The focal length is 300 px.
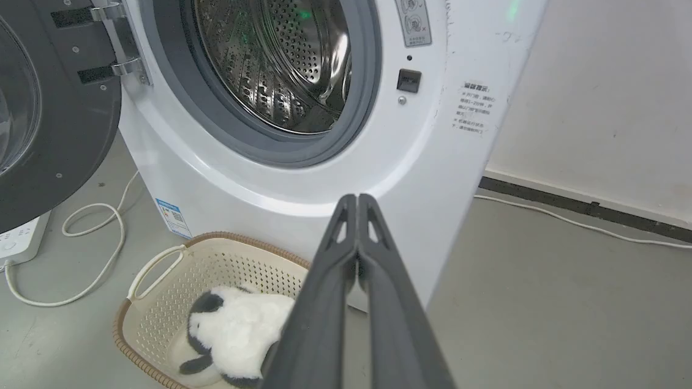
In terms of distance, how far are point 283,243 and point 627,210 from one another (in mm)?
890

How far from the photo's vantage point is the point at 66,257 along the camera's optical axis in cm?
69.8

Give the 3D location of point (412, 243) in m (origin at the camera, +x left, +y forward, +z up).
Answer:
(-0.091, 0.416, -0.067)

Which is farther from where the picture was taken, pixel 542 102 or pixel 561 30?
pixel 542 102

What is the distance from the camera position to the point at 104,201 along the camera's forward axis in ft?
2.76

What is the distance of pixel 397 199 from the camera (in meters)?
0.38

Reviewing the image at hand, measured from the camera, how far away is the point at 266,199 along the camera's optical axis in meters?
0.51

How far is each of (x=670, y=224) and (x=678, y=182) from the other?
0.12m

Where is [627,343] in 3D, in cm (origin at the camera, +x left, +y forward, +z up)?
(-56.4, 57.6, -30.0)

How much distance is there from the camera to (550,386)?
0.53 m

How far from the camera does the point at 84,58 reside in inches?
15.20

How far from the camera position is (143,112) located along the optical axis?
48.8 centimetres

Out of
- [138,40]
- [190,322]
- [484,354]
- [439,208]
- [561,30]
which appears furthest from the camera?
[561,30]

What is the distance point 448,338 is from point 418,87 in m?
0.50

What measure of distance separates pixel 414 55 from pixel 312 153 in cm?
18.8

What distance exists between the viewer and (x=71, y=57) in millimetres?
377

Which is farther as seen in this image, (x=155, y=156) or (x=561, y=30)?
(x=561, y=30)

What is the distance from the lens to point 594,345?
0.57 meters

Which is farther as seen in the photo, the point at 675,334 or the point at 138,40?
the point at 675,334

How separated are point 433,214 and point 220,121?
35.6cm

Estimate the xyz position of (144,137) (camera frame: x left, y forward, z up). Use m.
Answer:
(0.358, 0.527, 0.100)

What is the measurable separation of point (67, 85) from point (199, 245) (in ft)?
1.03

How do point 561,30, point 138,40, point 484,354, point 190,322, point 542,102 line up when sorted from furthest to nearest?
point 542,102
point 561,30
point 484,354
point 190,322
point 138,40
